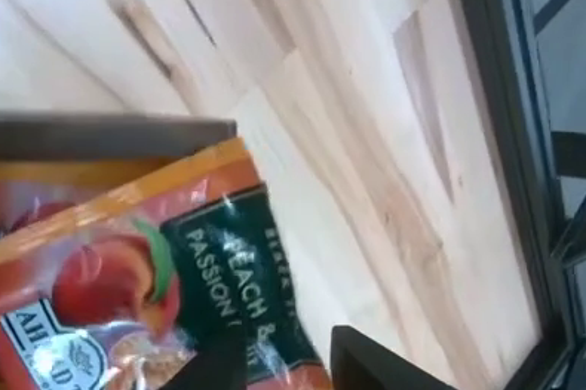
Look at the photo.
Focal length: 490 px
I'm trying to aim at the red-orange tea sachet at pixel 116,316 — tell me the sideways and up/down shift. Tell me briefly. 3.8 centimetres left and 0.7 centimetres up.
Estimate the camera's range to the red-orange tea sachet at pixel 116,316. Tell me briefly. Maybe 10.5 centimetres.
